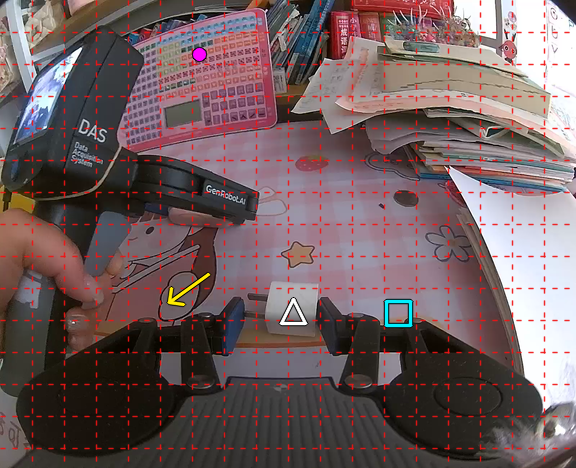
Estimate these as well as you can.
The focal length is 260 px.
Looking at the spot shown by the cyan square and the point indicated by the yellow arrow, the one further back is the point indicated by the yellow arrow.
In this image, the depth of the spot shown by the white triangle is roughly 12.6 cm.
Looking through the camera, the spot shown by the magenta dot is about 35.1 cm away.
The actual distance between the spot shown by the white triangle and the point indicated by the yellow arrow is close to 11.0 cm.
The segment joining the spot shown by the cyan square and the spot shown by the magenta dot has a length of 45.1 cm.
